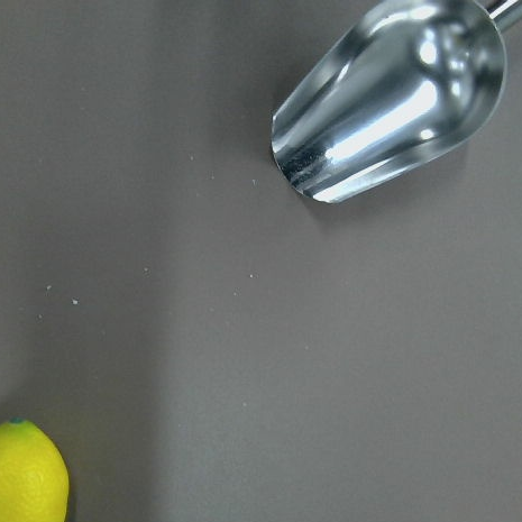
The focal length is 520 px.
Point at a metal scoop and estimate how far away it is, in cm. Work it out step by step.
Pixel: (394, 101)
Endpoints: (352, 28), (465, 141)
Size in pixels = sqrt((465 - 352)^2 + (141 - 28)^2) = 160 px
Actual size: about 9.7 cm
Depth = focal length * actual size / size in pixels = 520 * 9.7 / 160 = 31.5 cm
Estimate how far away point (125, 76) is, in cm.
33.9
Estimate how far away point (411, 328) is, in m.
0.353
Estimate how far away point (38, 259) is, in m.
0.341
